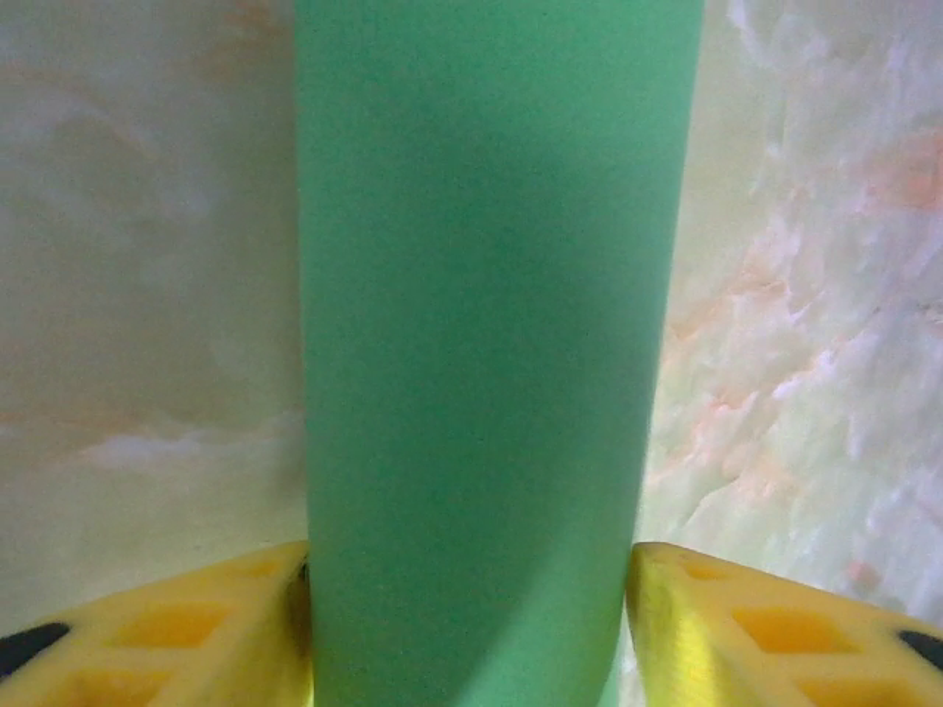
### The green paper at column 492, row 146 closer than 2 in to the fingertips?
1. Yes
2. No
2

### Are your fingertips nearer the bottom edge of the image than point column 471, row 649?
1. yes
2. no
2

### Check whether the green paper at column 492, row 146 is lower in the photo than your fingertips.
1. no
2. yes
1

